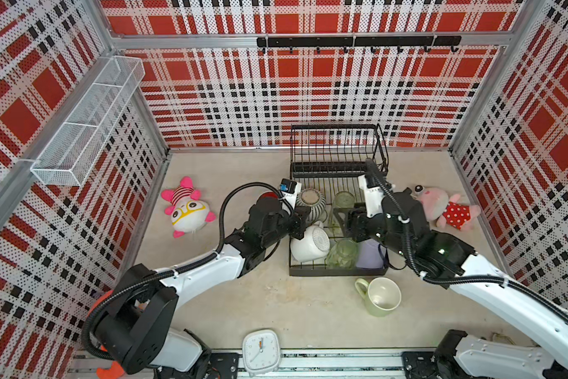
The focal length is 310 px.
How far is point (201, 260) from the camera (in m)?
0.550
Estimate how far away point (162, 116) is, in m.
1.153
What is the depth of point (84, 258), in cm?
81.3
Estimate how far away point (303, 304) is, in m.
0.851
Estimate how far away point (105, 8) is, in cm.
85.2
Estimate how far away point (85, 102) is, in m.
0.762
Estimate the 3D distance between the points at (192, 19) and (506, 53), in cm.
93.7
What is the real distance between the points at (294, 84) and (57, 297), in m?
0.890
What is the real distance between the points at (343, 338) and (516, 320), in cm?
45.6
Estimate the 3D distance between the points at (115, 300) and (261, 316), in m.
0.501
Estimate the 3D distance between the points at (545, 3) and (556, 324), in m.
0.832
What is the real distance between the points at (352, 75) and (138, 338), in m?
0.933
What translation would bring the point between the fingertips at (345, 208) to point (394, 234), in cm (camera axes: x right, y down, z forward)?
5.9, 2.9, -18.6
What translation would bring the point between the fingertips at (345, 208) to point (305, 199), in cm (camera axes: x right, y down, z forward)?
-9.0, -0.8, 20.9
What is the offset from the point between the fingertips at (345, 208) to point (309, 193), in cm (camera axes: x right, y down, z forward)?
-7.9, -2.5, 22.6
